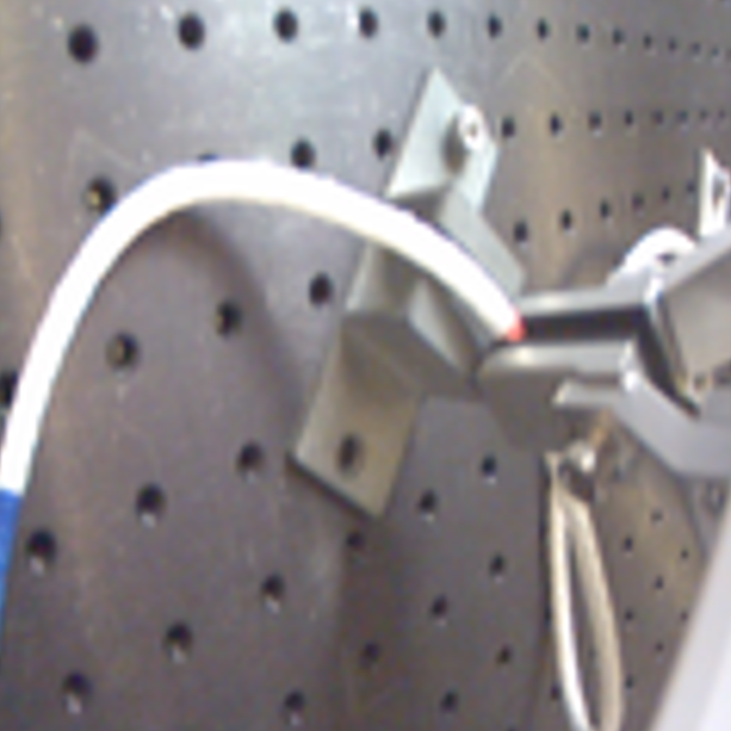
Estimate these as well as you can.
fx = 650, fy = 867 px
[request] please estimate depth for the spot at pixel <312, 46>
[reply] Looking through the camera, the spot at pixel <312, 46> is about 149 millimetres away.
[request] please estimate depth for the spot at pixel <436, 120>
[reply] Looking through the camera, the spot at pixel <436, 120> is about 168 millimetres away.
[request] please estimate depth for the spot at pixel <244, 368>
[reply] Looking through the camera, the spot at pixel <244, 368> is about 141 millimetres away.
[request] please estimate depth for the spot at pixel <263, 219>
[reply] Looking through the camera, the spot at pixel <263, 219> is about 143 millimetres away.
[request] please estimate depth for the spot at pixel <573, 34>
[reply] Looking through the camera, the spot at pixel <573, 34> is about 208 millimetres away.
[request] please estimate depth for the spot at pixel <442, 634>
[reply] Looking through the camera, the spot at pixel <442, 634> is about 179 millimetres away.
